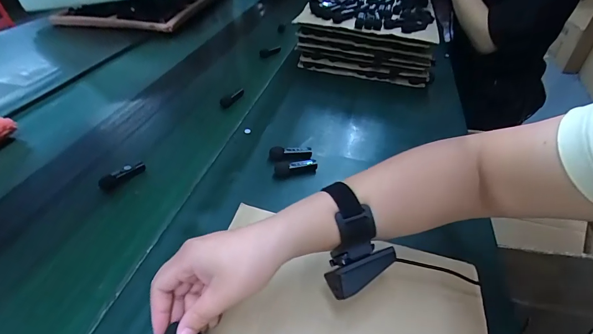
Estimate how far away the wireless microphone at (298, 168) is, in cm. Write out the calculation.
Edge pixels: (274, 170), (317, 166)
Actual size parallel to the image plane ≈ 6.6 cm
Apparent size = √((317 − 274)² + (170 − 166)²) = 43 px
Focal length ≈ 340 px
Distance from the camera = focal length × actual size / apparent size = 340 × 6.6 / 43 = 52.2 cm
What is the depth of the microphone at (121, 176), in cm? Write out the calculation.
Edge pixels: (99, 187), (143, 163)
Actual size parallel to the image plane ≈ 7.3 cm
Apparent size = √((143 − 99)² + (187 − 163)²) = 50 px
Distance from the camera = focal length × actual size / apparent size = 340 × 7.3 / 50 = 49.6 cm
